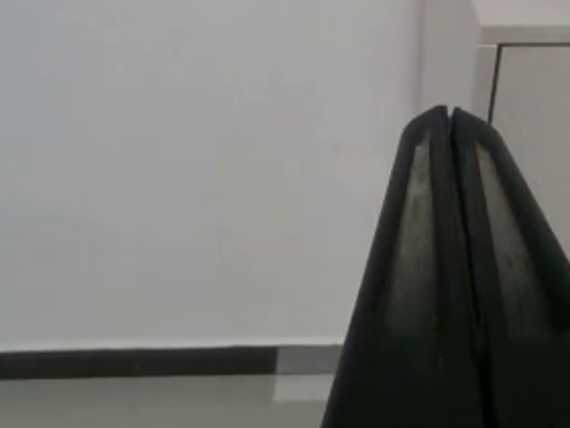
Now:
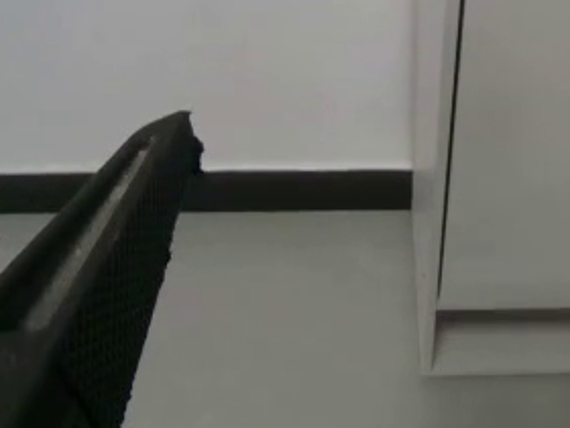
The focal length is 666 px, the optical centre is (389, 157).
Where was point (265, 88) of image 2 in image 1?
[274, 286]
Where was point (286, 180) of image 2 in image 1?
[291, 350]
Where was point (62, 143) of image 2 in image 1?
[83, 326]
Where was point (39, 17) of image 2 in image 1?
[66, 239]
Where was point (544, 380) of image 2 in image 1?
out of view
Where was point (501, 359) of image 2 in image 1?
out of view
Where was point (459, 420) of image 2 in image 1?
out of view
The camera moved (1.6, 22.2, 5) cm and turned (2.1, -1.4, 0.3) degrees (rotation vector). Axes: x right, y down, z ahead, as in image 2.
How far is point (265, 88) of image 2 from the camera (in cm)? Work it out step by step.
In image 1: (274, 286)
Lens distortion: small
Corrected for the turn = (274, 286) rotated by (-2.1, 1.4, -0.3) degrees = (291, 312)
Parallax in y = 312 - 88 = 224 px
Pixels from centre = 312 - 157 = 155 px
Depth = (focal length · move down - pixels from centre · move ahead) / parallax = (666 · 22.2 - 155 · 5) / 224 = (14785.2 - 775) / 224 = 14010.2 / 224 = 62.5 cm
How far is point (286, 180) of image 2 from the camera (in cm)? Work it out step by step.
In image 1: (291, 350)
Lens distortion: small
Corrected for the turn = (291, 350) rotated by (-2.1, 1.4, -0.3) degrees = (308, 377)
Parallax in y = 377 - 180 = 197 px
Pixels from centre = 377 - 157 = 220 px
Depth = (focal length · move down - pixels from centre · move ahead) / parallax = (666 · 22.2 - 220 · 5) / 197 = (14785.2 - 1100) / 197 = 13685.2 / 197 = 69.5 cm
